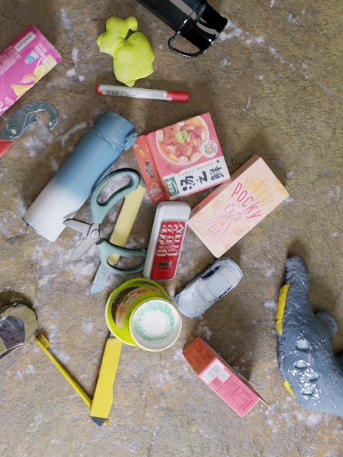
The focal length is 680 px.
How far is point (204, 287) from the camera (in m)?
1.085
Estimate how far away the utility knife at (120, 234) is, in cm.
108.2
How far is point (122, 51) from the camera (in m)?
1.021
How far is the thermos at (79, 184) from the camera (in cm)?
103.8
